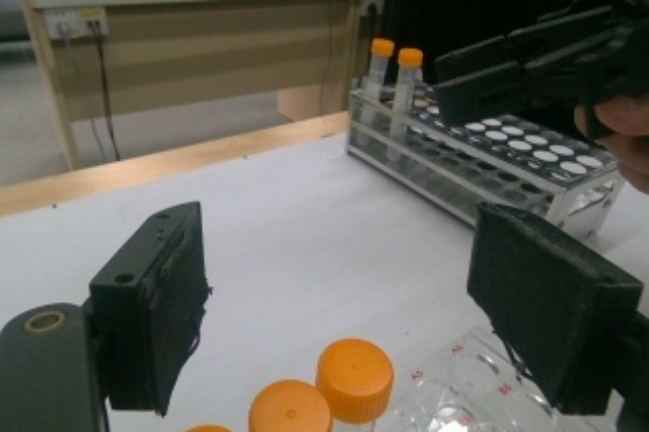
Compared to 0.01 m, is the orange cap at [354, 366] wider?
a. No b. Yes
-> b.
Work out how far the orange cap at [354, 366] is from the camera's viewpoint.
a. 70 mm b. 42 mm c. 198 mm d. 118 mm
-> d.
